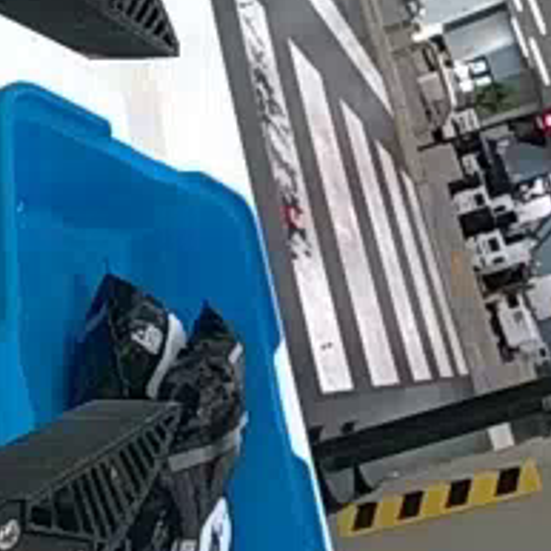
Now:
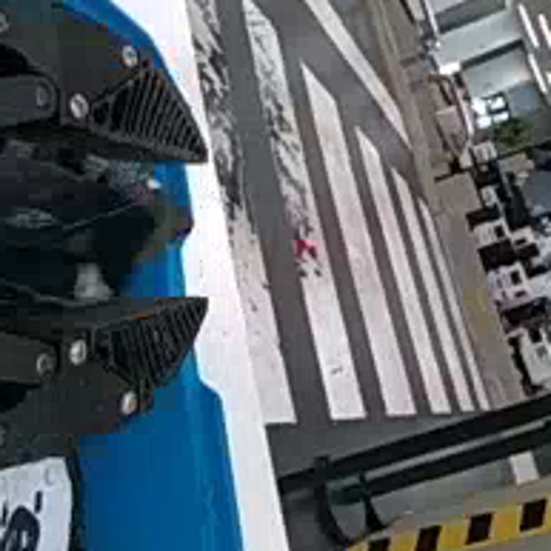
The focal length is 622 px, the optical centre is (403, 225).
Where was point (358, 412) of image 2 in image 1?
[346, 384]
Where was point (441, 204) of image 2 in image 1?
[423, 173]
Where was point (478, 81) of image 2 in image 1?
[460, 44]
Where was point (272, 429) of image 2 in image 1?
hidden
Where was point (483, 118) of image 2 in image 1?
[465, 82]
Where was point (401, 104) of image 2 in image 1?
[382, 71]
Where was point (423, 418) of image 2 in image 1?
[406, 386]
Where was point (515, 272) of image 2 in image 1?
[493, 239]
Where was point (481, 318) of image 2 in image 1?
[460, 285]
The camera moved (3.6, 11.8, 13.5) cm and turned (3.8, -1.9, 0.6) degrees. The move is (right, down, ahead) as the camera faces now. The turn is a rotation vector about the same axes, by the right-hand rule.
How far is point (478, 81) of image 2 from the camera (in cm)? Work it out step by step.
Match in image 1: (460, 44)
Lens distortion: small
With the camera's turn undone = (460, 44) rotated by (-3.8, 1.9, -0.6) degrees = (478, 87)
Parallax in y = 87 − 81 = 6 px, too small to triangulate
Depth ≈ 818.6 cm
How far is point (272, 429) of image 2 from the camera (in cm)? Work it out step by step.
Match in image 1: hidden, so can't triangulate
Depth ≈ 203.9 cm
